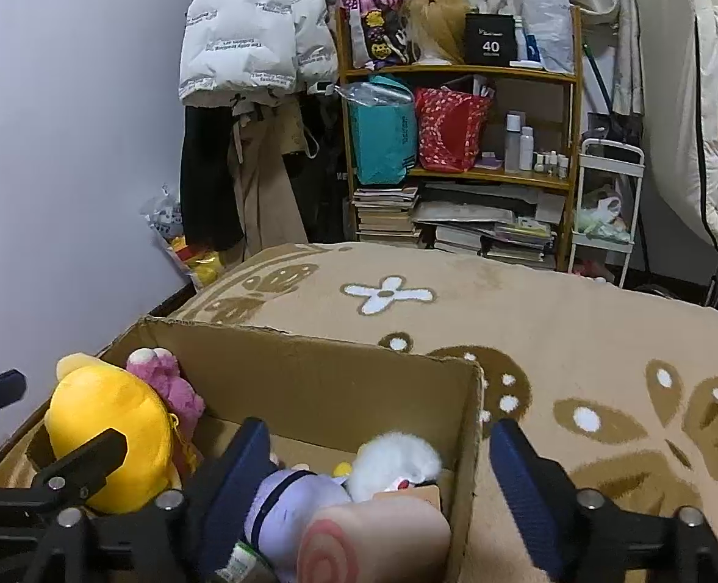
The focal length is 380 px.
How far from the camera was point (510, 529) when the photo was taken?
197 millimetres

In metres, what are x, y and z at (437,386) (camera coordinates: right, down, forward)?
(0.043, 0.053, 0.202)

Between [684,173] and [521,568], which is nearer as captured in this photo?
[521,568]

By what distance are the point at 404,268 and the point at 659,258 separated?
3.928 feet

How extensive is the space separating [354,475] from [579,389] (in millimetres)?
223

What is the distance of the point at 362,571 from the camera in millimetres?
121

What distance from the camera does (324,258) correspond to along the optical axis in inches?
23.31

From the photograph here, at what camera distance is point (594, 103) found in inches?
37.26

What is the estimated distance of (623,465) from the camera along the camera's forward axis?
217 mm

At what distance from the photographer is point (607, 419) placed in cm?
25.9

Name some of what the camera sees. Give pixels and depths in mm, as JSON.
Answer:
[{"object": "pink swirl roll cushion", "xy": [376, 555], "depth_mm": 123}, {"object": "cluttered wooden shelf", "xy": [455, 153], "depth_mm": 1028}, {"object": "pink plush", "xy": [162, 385], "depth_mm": 222}, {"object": "purple plush", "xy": [290, 500], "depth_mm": 187}, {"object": "cardboard box", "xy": [333, 372], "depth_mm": 220}, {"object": "white fluffy toy", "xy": [394, 464], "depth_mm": 207}]

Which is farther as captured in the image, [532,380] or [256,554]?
[532,380]

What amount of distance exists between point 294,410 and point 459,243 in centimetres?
99.8

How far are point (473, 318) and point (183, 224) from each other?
0.985m

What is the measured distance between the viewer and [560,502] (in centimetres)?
6.4

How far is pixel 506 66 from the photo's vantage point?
2.793 feet

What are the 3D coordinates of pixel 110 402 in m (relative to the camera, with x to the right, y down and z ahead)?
(-0.139, 0.057, 0.169)

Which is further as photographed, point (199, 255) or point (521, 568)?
point (199, 255)
